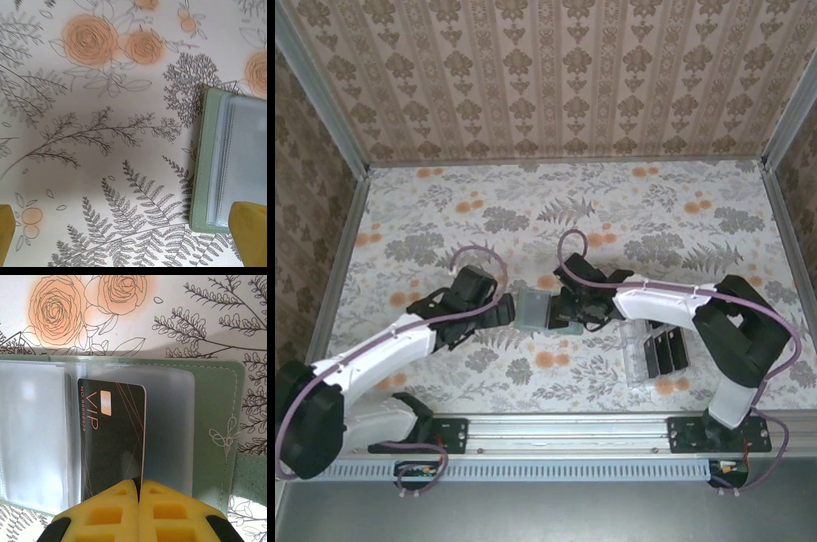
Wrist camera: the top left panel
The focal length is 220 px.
Fingertips to the holder near 240,161, what's the distance? Round it. -> 4 inches.
